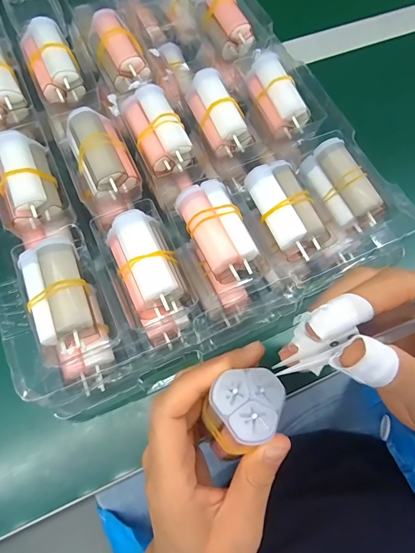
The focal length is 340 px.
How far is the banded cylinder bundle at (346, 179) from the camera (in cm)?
25.2
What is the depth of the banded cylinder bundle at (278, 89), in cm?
27.7
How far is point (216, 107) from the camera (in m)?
0.257
